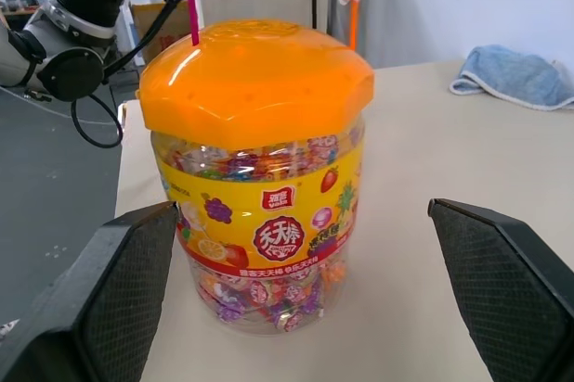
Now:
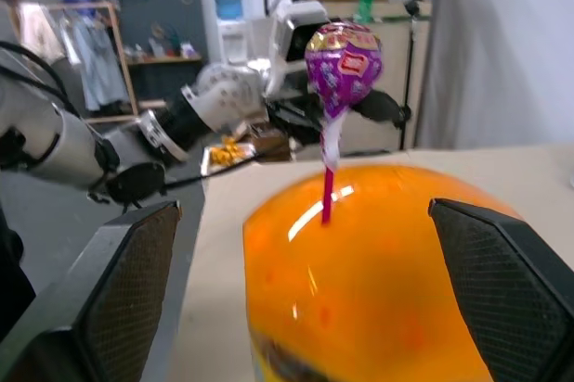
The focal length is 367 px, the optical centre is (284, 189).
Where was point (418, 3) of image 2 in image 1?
out of view
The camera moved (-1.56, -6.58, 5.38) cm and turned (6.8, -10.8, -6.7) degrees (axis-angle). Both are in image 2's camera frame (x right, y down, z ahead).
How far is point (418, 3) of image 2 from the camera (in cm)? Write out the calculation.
Same point in image 1: out of view, so can't triangulate
Estimated depth ≈ 112.8 cm
